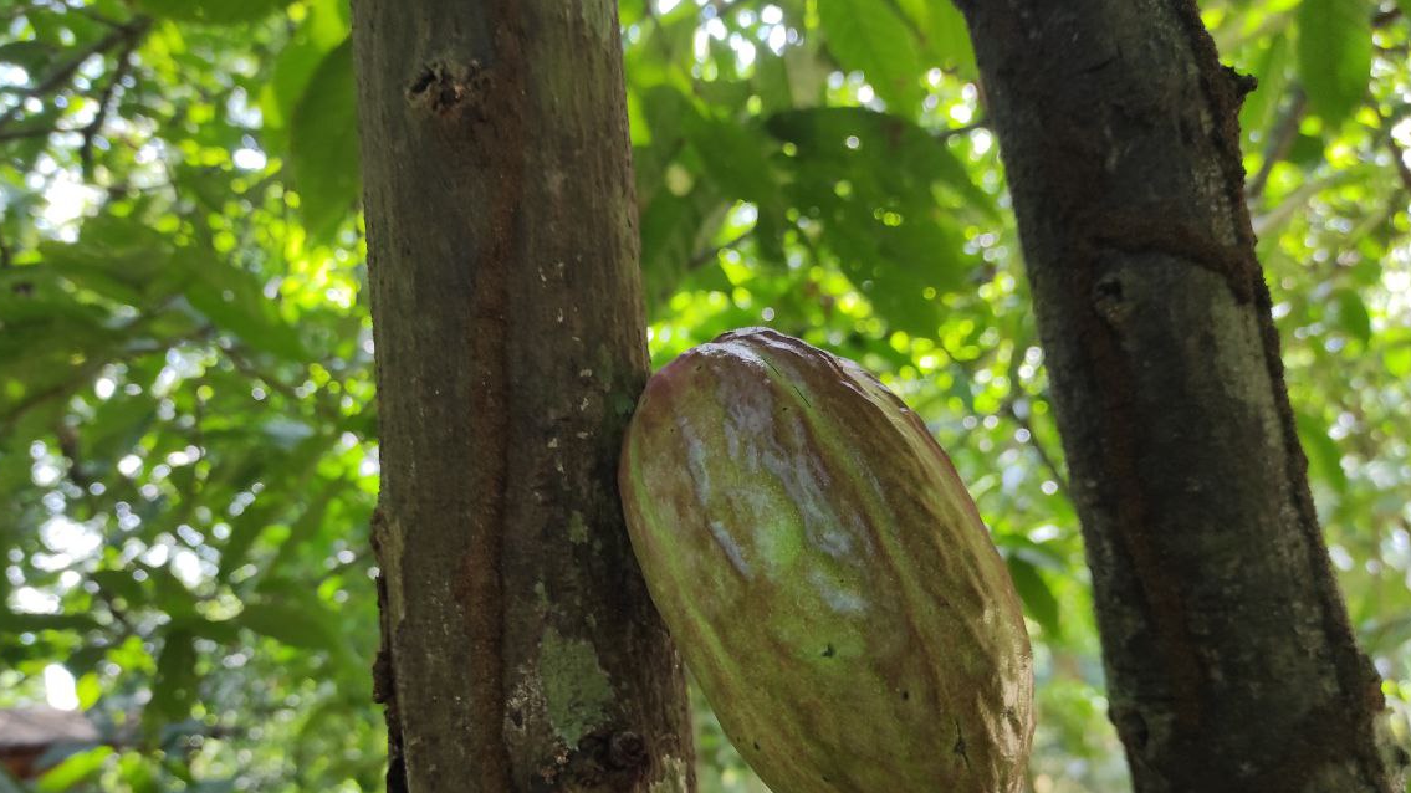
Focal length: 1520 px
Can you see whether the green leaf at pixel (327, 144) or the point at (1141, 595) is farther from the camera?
The green leaf at pixel (327, 144) is deeper.
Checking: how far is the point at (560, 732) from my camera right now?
The camera is 74.6 cm from the point at (560, 732).
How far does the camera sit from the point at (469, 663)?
The depth is 75.6 cm.
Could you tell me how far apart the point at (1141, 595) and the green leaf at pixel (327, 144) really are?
About 64.6 cm.
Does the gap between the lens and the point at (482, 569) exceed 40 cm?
Yes
